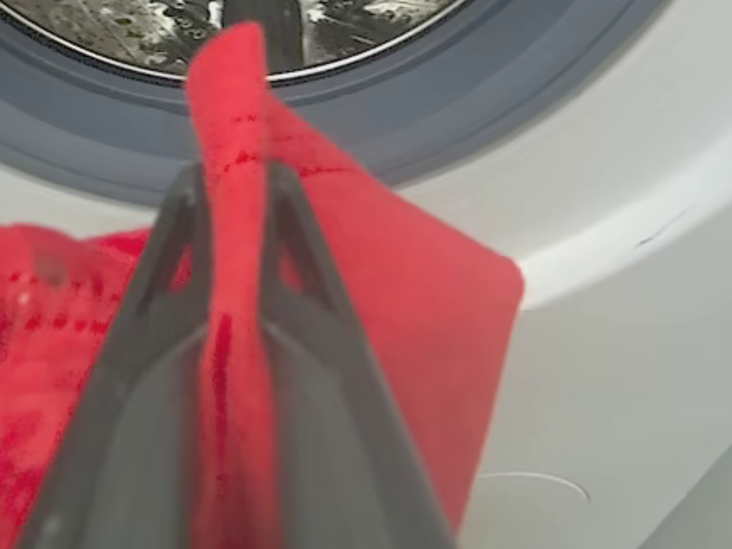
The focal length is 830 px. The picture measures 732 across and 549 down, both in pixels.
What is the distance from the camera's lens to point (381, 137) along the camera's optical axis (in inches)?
13.46

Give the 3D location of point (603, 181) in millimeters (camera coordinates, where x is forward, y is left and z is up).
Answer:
(370, -100, 41)

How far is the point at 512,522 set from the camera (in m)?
0.559

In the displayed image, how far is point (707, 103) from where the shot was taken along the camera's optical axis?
34.2 centimetres

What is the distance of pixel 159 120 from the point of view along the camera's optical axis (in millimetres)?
368

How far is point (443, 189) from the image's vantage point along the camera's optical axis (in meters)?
0.367

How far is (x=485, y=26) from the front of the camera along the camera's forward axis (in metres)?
0.354

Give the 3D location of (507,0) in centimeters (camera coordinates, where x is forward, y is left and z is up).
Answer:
(35.0, -6.0, 11.6)

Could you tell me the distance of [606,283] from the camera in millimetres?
386

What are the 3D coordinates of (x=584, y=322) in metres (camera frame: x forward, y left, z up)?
(0.406, -0.098, -0.021)

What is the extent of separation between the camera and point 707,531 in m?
0.675

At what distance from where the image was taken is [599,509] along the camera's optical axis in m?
0.553
